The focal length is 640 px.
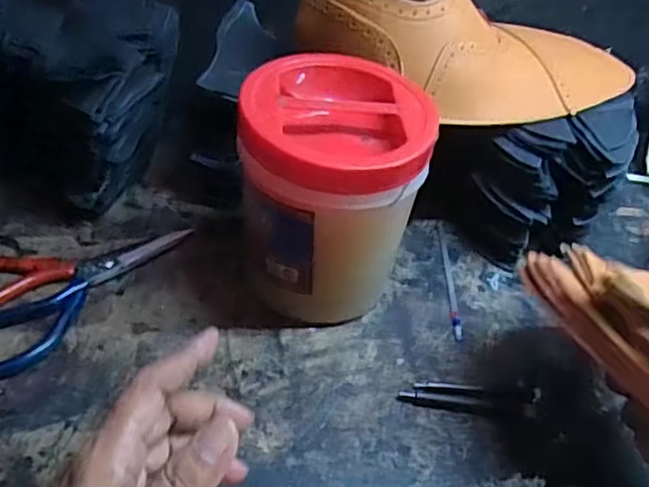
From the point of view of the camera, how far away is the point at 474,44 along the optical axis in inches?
18.77

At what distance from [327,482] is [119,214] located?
0.886ft

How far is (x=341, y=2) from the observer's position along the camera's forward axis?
0.455m

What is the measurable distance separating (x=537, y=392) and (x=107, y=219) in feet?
1.116

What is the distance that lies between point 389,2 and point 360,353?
24.5 centimetres

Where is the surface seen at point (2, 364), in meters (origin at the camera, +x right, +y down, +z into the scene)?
(-0.195, 0.074, 0.390)

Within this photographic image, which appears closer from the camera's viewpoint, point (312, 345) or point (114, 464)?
point (114, 464)

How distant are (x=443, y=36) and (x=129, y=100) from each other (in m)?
0.235

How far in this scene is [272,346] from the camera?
43.0 centimetres

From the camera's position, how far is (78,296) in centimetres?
43.1

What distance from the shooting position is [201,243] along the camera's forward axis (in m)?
0.490

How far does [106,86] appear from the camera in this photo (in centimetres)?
45.0

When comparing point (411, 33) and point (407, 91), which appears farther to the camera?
point (411, 33)

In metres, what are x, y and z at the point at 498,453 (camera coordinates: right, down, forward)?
(0.105, 0.126, 0.387)

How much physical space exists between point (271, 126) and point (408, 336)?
0.179 metres

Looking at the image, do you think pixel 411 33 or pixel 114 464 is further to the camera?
pixel 411 33

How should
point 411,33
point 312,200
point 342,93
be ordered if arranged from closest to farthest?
point 312,200, point 342,93, point 411,33

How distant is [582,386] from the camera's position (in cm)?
42.8

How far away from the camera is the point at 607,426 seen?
1.319 feet

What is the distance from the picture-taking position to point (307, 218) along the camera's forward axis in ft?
1.251

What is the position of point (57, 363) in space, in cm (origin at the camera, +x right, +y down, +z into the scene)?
(-16.4, 7.4, 39.6)

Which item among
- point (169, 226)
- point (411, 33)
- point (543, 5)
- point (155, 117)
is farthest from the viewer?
point (543, 5)

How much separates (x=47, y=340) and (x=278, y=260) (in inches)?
6.09
